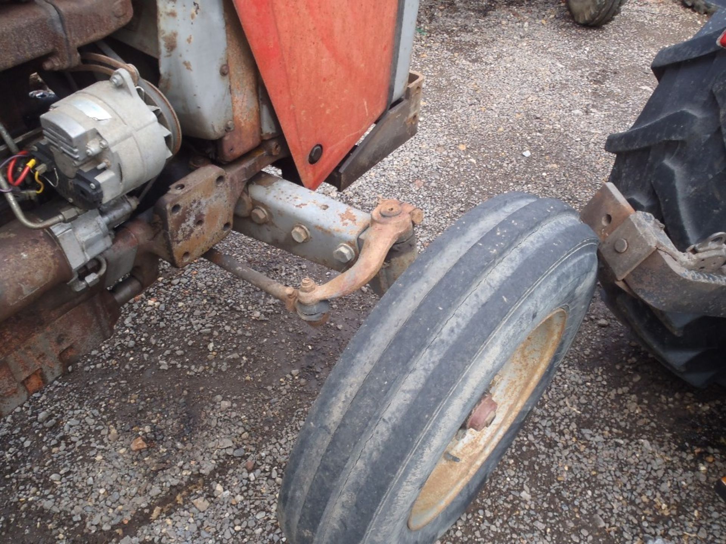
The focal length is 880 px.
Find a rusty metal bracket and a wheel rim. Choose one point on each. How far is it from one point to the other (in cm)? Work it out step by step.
Rusty metal bracket: pixel (350, 280), depth ≈ 134.3 cm
Wheel rim: pixel (489, 421), depth ≈ 147.4 cm
Difference across the image ≈ 33.0 cm
Depth difference = 147.4 - 134.3 = 13.1 cm
Total distance = √(difference across the image² + depth difference²) = √(33.0² + 13.1²) = 35.5 cm
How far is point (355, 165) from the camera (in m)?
1.733
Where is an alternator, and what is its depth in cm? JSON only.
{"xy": [108, 139], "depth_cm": 119.2}
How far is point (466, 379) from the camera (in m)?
1.246
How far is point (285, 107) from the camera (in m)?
1.448
